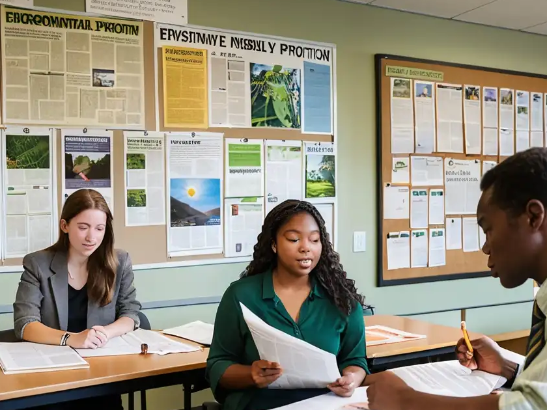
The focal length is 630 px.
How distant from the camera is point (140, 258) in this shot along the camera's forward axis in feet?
11.1

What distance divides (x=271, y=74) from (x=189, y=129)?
2.10ft

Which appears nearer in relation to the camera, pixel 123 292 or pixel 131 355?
pixel 131 355

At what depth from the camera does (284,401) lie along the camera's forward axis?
1.84m

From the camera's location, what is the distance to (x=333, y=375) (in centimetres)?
169

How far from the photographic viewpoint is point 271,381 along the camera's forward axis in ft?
5.59

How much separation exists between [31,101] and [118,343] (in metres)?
1.37

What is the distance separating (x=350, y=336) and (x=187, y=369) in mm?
597

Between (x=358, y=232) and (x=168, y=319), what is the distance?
1387 mm

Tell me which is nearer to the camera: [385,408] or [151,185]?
[385,408]

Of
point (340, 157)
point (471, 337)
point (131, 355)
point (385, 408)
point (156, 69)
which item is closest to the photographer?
point (385, 408)

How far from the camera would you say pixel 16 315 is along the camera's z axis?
2.50 m

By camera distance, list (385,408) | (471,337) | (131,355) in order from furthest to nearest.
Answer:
(471,337)
(131,355)
(385,408)

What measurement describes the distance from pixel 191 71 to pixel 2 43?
984mm

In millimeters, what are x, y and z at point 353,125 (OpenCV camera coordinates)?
(523, -519, 4100)

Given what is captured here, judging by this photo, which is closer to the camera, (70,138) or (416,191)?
(70,138)

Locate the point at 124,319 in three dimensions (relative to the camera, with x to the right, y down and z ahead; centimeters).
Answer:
(-62, 48, 263)

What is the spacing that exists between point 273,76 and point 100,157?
1168 mm

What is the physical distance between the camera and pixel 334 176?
4.01 m

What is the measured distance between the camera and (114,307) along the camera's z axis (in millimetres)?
2708

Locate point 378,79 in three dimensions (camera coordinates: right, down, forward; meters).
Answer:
(0.70, -0.84, 4.17)

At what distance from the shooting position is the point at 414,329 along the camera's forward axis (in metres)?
2.88

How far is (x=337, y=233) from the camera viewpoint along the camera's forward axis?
13.3ft
